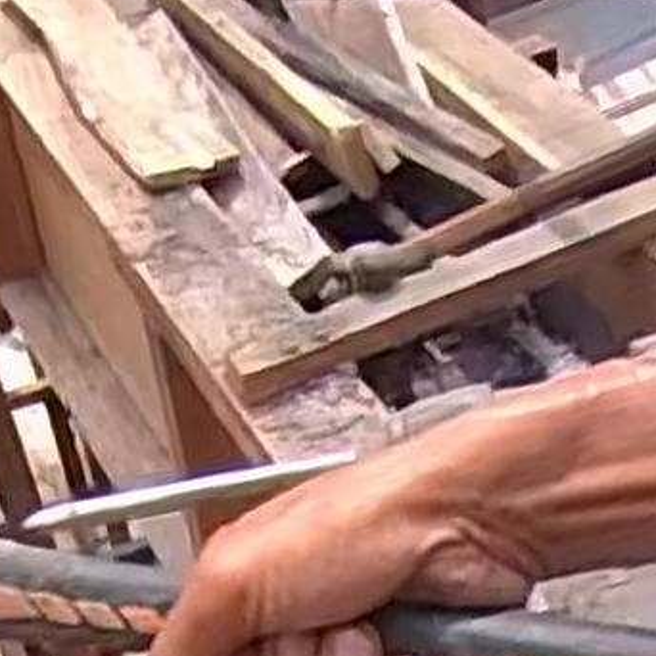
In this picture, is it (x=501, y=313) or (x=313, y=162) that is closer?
(x=501, y=313)

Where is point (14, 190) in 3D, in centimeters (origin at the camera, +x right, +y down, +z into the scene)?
(-28.2, -12.3, 136.4)

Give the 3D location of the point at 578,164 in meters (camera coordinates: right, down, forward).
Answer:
(0.159, -0.104, 0.936)

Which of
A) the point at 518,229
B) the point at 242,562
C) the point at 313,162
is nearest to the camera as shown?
the point at 242,562

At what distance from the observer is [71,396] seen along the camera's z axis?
1.368 metres

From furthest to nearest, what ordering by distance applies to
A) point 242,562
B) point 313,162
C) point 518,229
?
1. point 313,162
2. point 518,229
3. point 242,562

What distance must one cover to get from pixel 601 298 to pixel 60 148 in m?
0.383

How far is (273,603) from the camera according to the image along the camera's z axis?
1.389ft

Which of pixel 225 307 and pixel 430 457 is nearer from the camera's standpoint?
pixel 430 457

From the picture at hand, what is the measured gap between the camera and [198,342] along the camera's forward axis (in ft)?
2.771

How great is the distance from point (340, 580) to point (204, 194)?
1.866 ft

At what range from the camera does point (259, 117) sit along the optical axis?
1.018m

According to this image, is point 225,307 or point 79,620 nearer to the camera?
point 79,620

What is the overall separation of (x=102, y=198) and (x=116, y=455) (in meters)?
0.396

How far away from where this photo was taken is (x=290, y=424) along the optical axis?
788 millimetres

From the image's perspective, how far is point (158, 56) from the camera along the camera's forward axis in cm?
111.5

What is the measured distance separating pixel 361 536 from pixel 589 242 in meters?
0.476

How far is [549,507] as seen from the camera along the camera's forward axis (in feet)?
1.415

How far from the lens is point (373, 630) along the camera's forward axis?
0.432 meters

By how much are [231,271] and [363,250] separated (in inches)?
3.83

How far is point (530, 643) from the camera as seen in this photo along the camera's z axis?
42.9 centimetres

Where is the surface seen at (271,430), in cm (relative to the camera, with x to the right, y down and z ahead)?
(-3.0, 5.5, 79.5)

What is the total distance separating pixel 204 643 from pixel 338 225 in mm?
567
